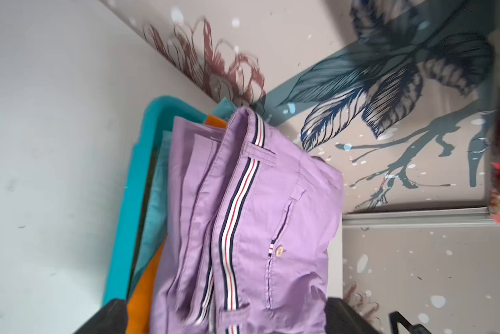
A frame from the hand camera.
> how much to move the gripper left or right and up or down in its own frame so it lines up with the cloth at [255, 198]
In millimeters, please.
28 mm to the right; 27 mm down
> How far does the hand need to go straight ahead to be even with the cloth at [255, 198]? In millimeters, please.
133 mm
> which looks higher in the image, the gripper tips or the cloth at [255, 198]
the cloth at [255, 198]
